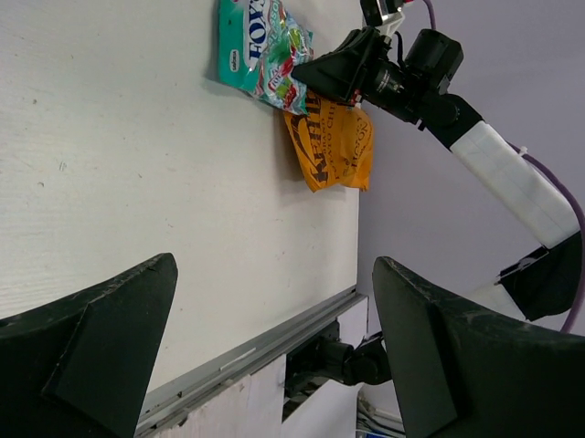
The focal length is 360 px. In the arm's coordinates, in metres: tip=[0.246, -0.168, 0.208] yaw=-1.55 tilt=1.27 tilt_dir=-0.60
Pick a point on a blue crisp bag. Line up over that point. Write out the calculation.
Blue crisp bag: pixel (262, 43)
Going straight down, the gripper lands at: (29, 247)
Offset right in the picture: about 0.195 m
Offset up in the picture: about 0.211 m
Picture right, in the arm's axes = (cos(yaw), sin(yaw)) = (cos(-1.55), sin(-1.55)) = (0.021, -1.000)
Picture up, in the arm's axes = (-sin(yaw), cos(yaw)) = (1.000, 0.021)
Move = offset right * picture right + offset up * picture up = 0.195 * (0.021, -1.000) + 0.211 * (1.000, 0.021) = (0.215, -0.191) m
New position = tip + move = (0.246, -0.168) + (0.215, -0.191) = (0.461, -0.359) m
Distance to move = sqrt(0.215^2 + (-0.191)^2) = 0.288 m
Lined up already (within 0.02 m)? 0.288 >= 0.02, so no
